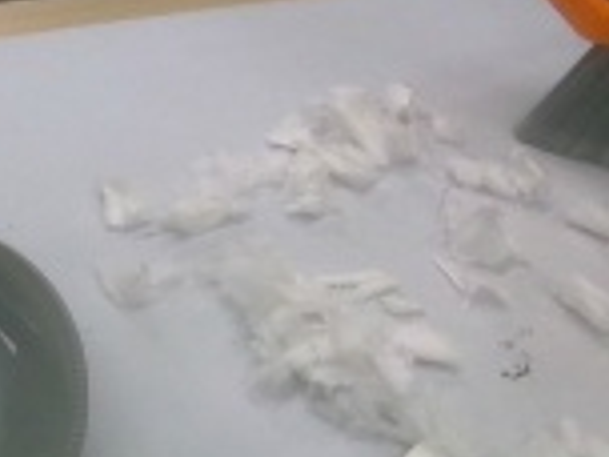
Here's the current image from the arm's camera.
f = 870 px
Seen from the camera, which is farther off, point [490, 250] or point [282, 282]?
Between point [490, 250] and point [282, 282], the greater distance from the camera belongs to point [490, 250].

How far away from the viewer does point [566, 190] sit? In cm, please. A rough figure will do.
The camera's distance to point [566, 190] comes out to 41 cm.

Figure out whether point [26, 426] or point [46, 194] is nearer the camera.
Of point [46, 194] and point [26, 426], the lower depth value goes to point [26, 426].

